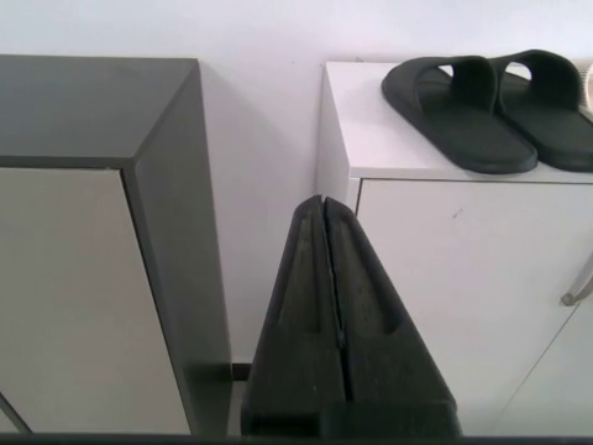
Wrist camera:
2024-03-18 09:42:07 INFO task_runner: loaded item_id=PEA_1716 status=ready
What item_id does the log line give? PEA_1716
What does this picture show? A closed black gripper points toward a gap between a grey cabinet and a white cabinet, with a pair of dark slide sandals on top of the white one.
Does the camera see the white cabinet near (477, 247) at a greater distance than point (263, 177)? No
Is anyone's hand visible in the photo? No, there isn't.
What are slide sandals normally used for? They are worn on the feet as easy slip-on footwear.
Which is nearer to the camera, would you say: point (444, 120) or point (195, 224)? point (444, 120)
